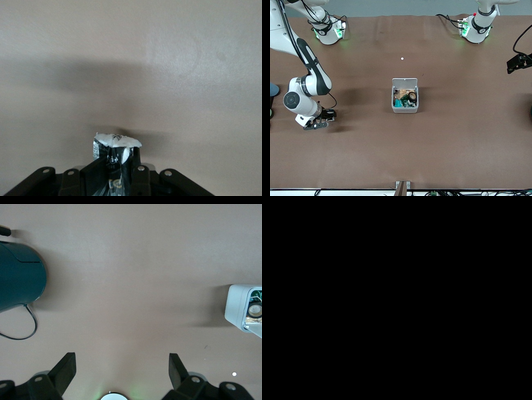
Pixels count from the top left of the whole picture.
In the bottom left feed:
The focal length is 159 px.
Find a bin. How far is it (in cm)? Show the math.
Pixel: (239, 306)
Opposite edges: (243, 284), (243, 331)
Apparent size = 331 − 284 = 47 px
True size ≈ 15.6 cm
Depth = focal length × true size ÷ apparent size = 159 × 15.6 ÷ 47 = 52.8 cm
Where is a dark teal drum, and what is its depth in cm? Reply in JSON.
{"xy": [18, 276], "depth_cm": 46.4}
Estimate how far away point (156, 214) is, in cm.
54.7
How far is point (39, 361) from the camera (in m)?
0.71
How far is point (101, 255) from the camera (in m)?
0.59
